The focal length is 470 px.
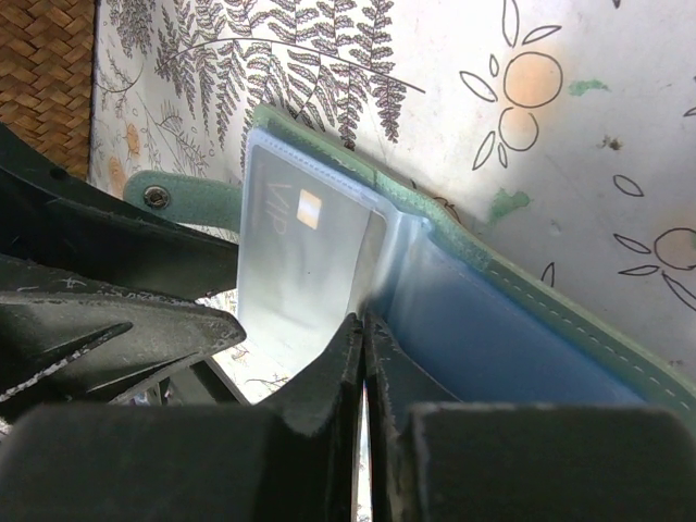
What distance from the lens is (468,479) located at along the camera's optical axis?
0.098 feet

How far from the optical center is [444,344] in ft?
0.414

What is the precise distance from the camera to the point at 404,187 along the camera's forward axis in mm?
126

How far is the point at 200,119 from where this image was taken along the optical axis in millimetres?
205

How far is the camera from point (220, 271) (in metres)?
0.187

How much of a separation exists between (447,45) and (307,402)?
0.083 m

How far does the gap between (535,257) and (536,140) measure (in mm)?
25

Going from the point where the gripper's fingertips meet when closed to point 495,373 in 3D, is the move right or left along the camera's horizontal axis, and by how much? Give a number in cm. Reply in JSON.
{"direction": "right", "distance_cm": 3.2}

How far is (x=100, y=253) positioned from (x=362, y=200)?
0.109m

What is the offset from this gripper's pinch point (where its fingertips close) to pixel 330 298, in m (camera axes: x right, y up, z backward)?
(-0.011, 0.007, -0.011)

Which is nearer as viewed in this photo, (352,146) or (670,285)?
(670,285)

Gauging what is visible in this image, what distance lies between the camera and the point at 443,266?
0.122 meters

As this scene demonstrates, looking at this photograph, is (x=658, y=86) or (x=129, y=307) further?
(x=129, y=307)

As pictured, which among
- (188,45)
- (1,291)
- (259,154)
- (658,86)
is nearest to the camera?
(658,86)

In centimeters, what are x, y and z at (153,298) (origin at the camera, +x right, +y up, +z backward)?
(-6.2, -1.2, -15.2)

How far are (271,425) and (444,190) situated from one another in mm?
94

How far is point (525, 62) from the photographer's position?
9.4 cm

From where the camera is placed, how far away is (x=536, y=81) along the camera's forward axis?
9.3 centimetres

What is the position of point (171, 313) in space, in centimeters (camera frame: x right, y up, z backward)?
(-5.6, -1.7, -15.2)

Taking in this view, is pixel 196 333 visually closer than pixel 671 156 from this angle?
No

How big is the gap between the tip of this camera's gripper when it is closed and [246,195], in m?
0.068

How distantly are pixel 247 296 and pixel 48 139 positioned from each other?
0.700ft

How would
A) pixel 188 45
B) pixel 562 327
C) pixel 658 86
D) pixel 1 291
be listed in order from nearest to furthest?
1. pixel 658 86
2. pixel 562 327
3. pixel 1 291
4. pixel 188 45

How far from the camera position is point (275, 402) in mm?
80

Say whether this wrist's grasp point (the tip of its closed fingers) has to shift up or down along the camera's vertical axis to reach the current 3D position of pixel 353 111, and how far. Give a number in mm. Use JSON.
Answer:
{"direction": "up", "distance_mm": 63}

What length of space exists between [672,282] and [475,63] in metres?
0.060

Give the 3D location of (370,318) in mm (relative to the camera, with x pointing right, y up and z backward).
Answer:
(7, -17, -137)
